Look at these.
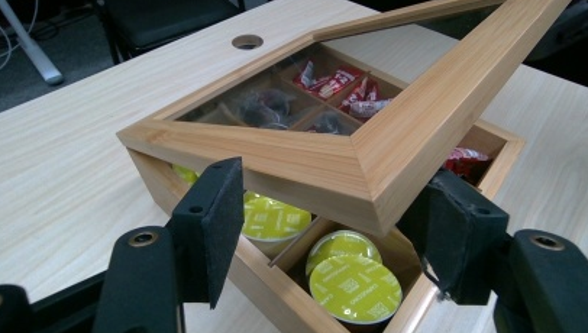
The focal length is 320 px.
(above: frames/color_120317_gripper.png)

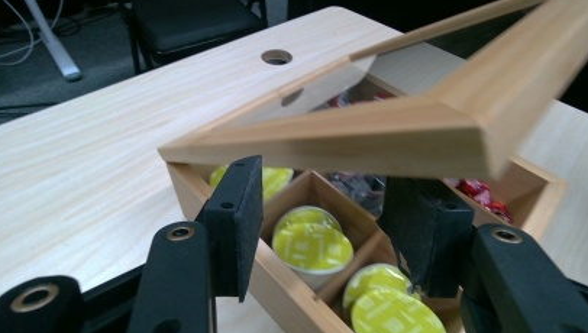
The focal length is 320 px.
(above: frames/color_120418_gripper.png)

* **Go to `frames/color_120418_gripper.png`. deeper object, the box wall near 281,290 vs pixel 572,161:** pixel 572,161
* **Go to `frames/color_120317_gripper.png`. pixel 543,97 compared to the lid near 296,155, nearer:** the lid near 296,155
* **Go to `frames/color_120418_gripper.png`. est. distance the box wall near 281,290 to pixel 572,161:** 40.3 centimeters
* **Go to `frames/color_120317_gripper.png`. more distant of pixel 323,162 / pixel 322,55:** pixel 322,55
